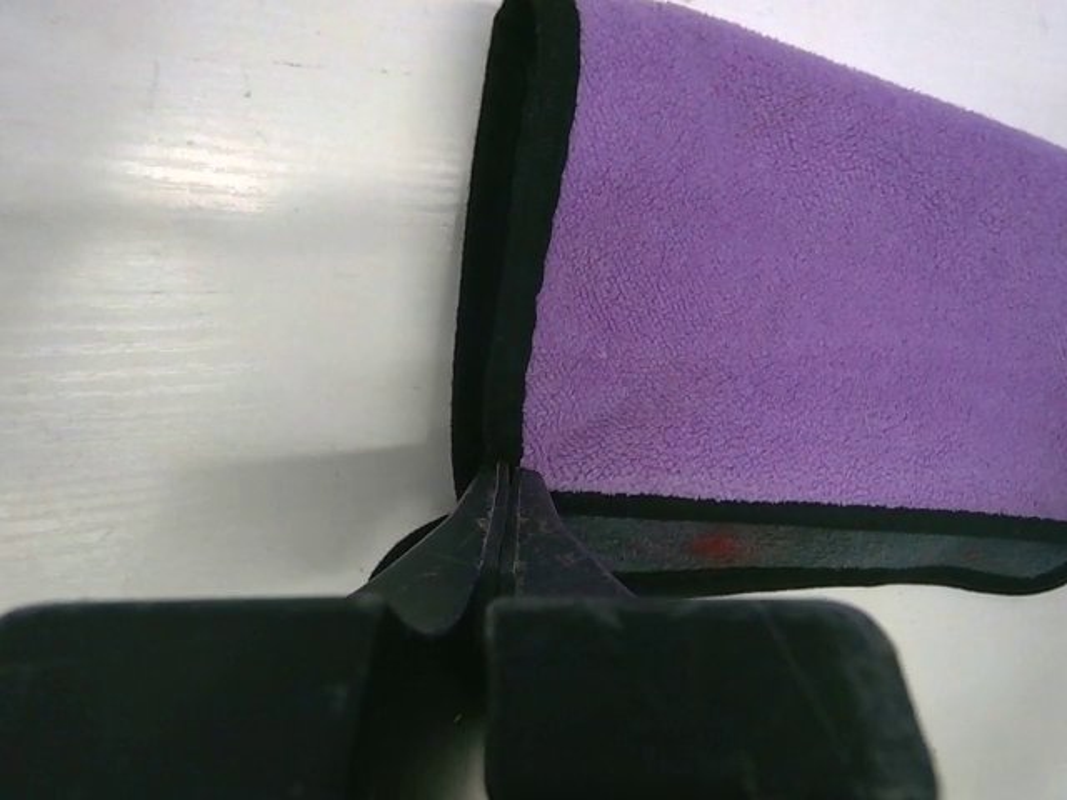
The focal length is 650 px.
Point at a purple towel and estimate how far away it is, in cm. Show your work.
Pixel: (764, 295)
Edges: (755, 524), (799, 51)
Span in pixels = sqrt((799 - 755)^2 + (524 - 51)^2) = 475 px
True span ≈ 12.9 cm
Depth = focal length * true span / span in pixels = 650 * 12.9 / 475 = 17.7 cm
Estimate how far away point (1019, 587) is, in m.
0.251
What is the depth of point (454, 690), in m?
0.053
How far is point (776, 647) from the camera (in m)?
0.032
